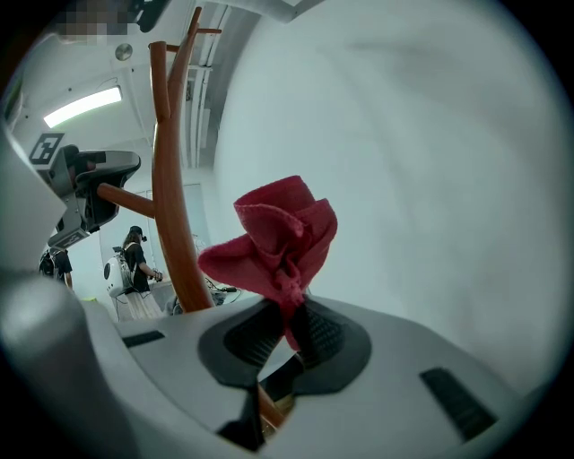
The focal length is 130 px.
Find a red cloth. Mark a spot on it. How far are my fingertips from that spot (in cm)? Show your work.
Where the fingertips would meet: pixel (279, 290), depth ≈ 10.7 cm
Red cloth: pixel (273, 262), depth ≈ 9.6 cm
Forward = object depth − fingertip depth = 9.6 − 10.7 = -1.1 cm
Right of the fingertips ≈ -0.3 cm
Down from the fingertips ≈ -2.7 cm
Straight-line distance = √(forward² + right² + down²) = √((-1.1)² + (-0.3)² + (-2.7)²) = 2.9 cm
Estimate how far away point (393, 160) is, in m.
0.23
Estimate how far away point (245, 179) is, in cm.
97.3
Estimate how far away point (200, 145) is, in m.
1.90
